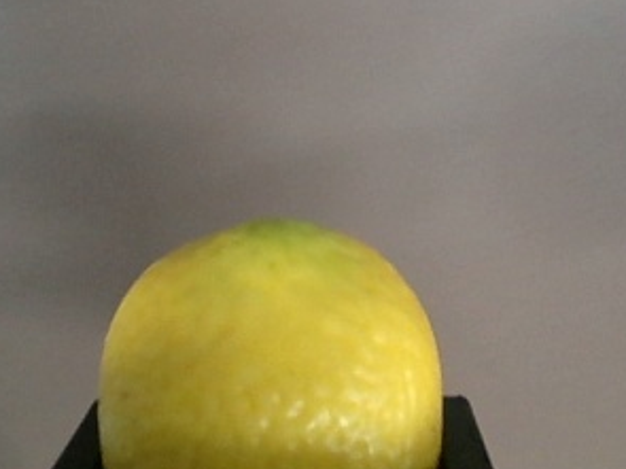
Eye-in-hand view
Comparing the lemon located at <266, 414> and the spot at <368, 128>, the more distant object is the spot at <368, 128>.
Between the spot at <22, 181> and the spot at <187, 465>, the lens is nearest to the spot at <187, 465>.
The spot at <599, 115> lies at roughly 0.286 metres from the camera.
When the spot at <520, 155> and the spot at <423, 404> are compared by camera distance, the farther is the spot at <520, 155>.
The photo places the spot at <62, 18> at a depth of 0.270 metres.
